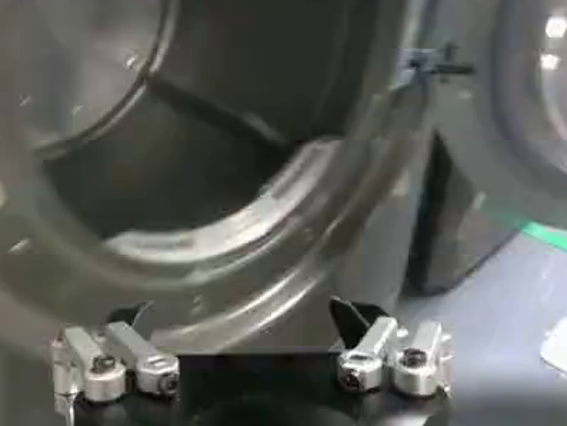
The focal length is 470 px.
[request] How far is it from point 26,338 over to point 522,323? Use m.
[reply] 0.961 meters or so.
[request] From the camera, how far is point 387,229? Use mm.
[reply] The camera is 707 millimeters from point 387,229.
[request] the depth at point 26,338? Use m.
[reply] Approximately 0.321 meters.
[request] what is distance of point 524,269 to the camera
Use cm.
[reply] That's 110.5 centimeters.
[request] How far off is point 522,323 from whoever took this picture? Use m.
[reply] Close to 1.009 meters.
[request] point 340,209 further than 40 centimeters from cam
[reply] Yes.
